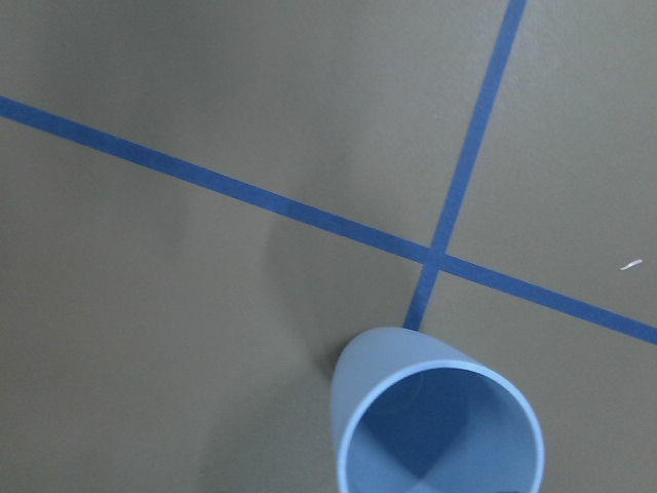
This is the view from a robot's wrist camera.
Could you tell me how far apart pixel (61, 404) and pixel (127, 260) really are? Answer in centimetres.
8.8 centimetres.
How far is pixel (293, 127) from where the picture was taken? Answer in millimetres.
264 millimetres.
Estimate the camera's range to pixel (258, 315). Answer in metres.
0.270 metres.
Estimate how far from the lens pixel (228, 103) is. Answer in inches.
10.2 inches.
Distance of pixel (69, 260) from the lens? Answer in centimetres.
25.7 centimetres.
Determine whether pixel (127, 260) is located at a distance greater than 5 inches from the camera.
Yes.
